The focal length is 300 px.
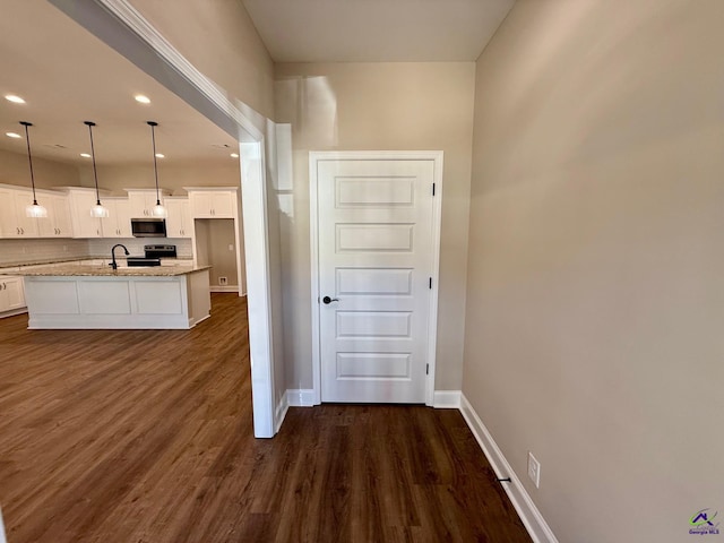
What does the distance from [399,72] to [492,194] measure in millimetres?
1214

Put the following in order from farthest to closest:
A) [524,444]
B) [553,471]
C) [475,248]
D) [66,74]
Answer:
[66,74] > [475,248] > [524,444] > [553,471]

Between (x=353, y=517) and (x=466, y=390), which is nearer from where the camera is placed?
(x=353, y=517)

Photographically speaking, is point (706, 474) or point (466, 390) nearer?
point (706, 474)

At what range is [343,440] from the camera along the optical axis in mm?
2238

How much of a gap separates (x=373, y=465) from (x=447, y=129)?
2.53 meters

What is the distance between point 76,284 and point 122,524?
458 centimetres

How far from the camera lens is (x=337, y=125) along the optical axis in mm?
2357

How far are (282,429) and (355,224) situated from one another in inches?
69.0

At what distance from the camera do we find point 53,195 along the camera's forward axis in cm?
622

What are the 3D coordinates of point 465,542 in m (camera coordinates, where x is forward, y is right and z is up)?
(1.51, 0.53, -1.38)

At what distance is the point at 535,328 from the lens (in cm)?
155

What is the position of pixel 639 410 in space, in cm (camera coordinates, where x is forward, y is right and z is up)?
(97, 90, -45)

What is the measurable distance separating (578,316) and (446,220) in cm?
137

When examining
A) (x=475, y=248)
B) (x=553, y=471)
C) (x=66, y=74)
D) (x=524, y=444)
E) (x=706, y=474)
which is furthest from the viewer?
(x=66, y=74)

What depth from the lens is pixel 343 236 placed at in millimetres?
2486

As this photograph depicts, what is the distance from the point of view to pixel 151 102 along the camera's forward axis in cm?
346

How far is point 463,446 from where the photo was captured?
2195 millimetres

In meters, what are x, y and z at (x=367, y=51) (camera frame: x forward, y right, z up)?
(2.18, 0.04, 1.61)

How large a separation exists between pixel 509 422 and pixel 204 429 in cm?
227

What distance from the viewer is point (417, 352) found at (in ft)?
8.63

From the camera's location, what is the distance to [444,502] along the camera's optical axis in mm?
1733
